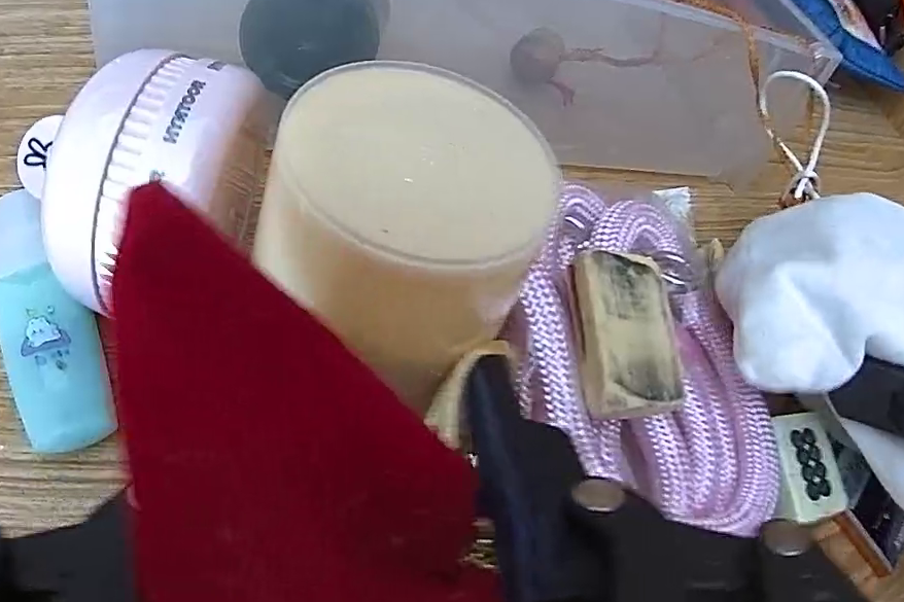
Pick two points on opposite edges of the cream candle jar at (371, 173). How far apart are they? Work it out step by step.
True span ≈ 5.5 cm
Endpoints: (290, 99), (514, 304)
Apparent span = sqrt((514 - 290)^2 + (304 - 99)^2) = 304 px
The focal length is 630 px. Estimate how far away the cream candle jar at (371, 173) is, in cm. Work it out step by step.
Distance = focal length * true span / apparent span = 630 * 5.5 / 304 = 11.4 cm
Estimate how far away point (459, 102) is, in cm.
12.7
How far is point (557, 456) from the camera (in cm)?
9.0
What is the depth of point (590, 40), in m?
0.177
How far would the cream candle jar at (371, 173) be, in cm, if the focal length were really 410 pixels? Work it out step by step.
Distance = focal length * true span / apparent span = 410 * 5.5 / 304 = 7.4 cm
